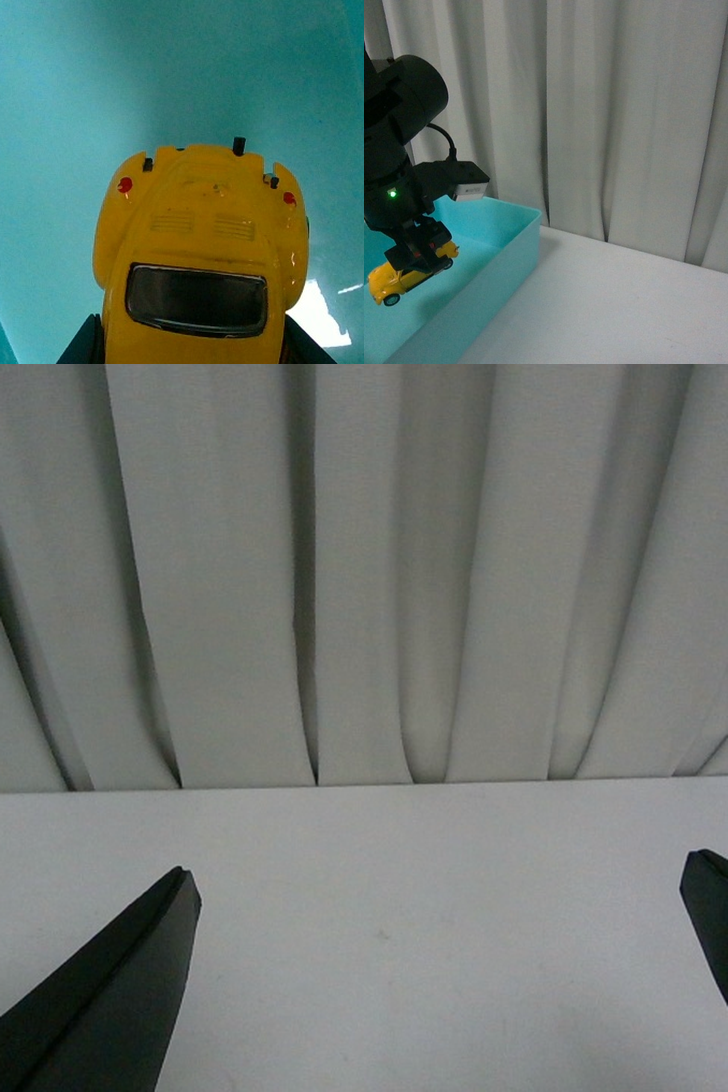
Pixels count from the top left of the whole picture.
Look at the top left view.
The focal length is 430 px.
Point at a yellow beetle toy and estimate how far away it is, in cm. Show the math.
Pixel: (198, 321)
Endpoints: (103, 308), (287, 308)
Size in pixels = 287 - 103 = 184 px
Physical size ≈ 3.4 cm
Depth = focal length * physical size / size in pixels = 430 * 3.4 / 184 = 7.9 cm
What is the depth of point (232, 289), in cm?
7.8
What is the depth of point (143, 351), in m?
0.079
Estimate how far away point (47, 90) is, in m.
0.184
